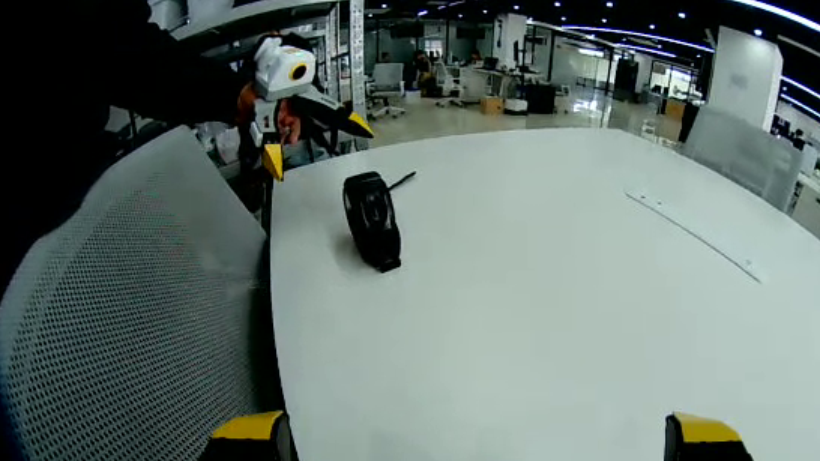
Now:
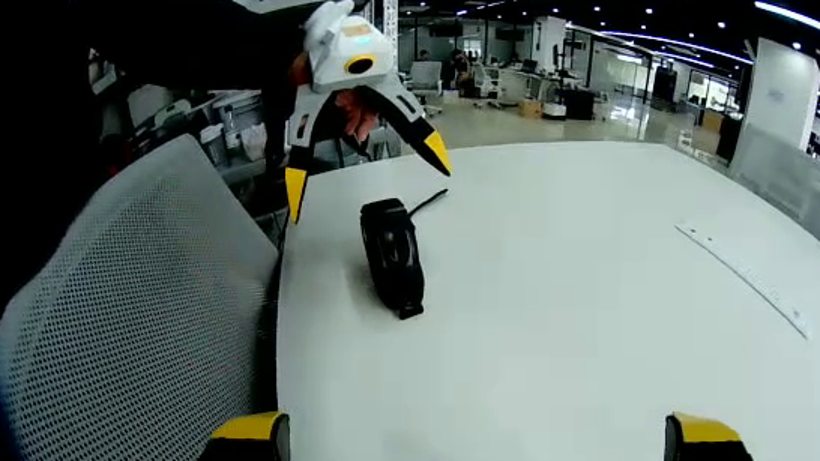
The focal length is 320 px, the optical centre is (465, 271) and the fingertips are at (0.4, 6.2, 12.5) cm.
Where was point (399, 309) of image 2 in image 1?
[379, 265]
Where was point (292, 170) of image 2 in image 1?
[270, 145]
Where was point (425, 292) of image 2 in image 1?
[402, 252]
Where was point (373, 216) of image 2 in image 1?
[354, 187]
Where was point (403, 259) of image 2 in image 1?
[382, 218]
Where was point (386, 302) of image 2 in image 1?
[368, 260]
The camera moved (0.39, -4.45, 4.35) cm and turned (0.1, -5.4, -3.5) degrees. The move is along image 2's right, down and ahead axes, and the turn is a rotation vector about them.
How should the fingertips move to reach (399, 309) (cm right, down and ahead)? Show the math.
In image 1: (379, 265)
Lens distortion: small
Corrected for the turn = (379, 265) rotated by (-0.1, 5.4, 3.5) degrees = (411, 261)
Shift in y = 261 - 309 = -48 px
Pixels from centre = 261 - 271 = -10 px
Depth = (focal length * move down - pixels from centre * move ahead) / shift = (320 * (-4.45) - (-10) * 4.35) / (-48) = (-1424 - (-43.5)) / (-48) = -1380.5 / (-48) = 28.8 cm
Right of the camera ≈ -6.1 cm
Down from the camera ≈ 3.6 cm
From the fingertips = (right, down, depth) - fingertips = (-6.1, 3.6, 28.8) - (0.4, 6.2, 12.5) = (-6.5, -2.6, 16.3) cm
Would the fingertips close on that exact spot? no
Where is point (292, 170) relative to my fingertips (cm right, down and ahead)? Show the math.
In image 1: (270, 145)
Lens distortion: too large to triangulate
Depth by eye ≈ 24.5 cm
Right of the camera ≈ -15.4 cm
Down from the camera ≈ -9.0 cm
From the fingertips = (right, down, depth) - fingertips = (-15.4, -9.0, 24.5) - (0.4, 6.2, 12.5) = (-15.8, -15.2, 12.0) cm
Would the fingertips close on that exact spot? no
